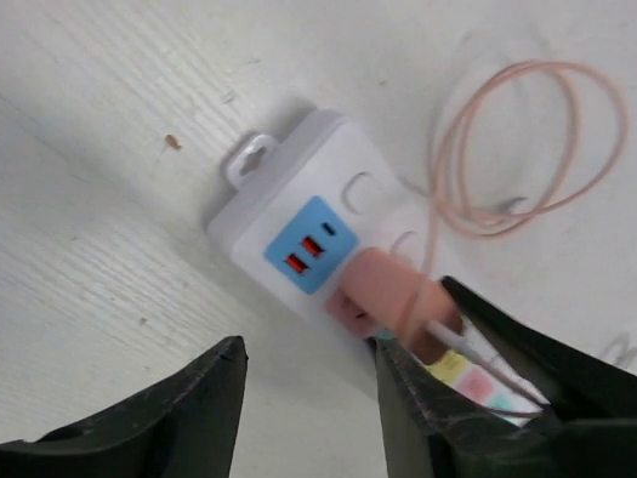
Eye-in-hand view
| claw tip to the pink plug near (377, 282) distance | 6.8 cm |
